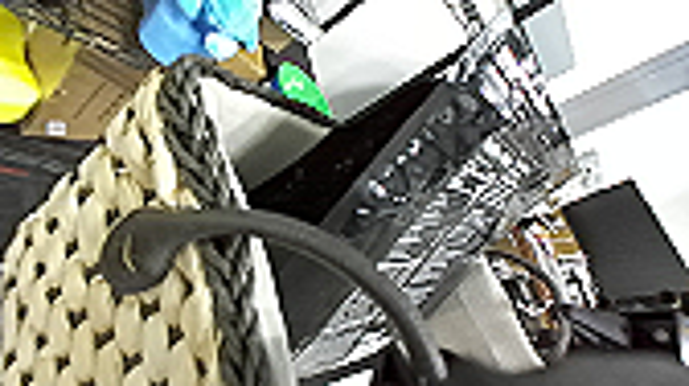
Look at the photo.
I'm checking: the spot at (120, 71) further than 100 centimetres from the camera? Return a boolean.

False

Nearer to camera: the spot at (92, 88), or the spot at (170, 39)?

The spot at (170, 39)

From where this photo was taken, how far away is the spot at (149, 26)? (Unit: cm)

58.8 centimetres

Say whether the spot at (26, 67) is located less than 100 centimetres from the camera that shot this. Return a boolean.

True

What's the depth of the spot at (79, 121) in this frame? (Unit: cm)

78.5 centimetres

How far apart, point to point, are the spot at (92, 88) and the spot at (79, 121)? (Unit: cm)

12.0 centimetres

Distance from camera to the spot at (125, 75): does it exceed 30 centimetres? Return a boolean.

True

